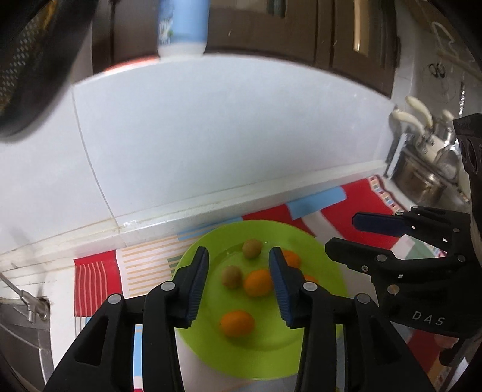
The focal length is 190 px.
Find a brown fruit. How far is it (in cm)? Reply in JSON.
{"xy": [251, 247], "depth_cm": 24.1}
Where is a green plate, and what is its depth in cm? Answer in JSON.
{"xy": [267, 354], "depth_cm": 14.7}
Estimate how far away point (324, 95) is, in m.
0.23
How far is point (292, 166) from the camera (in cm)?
30.1
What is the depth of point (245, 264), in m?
0.24
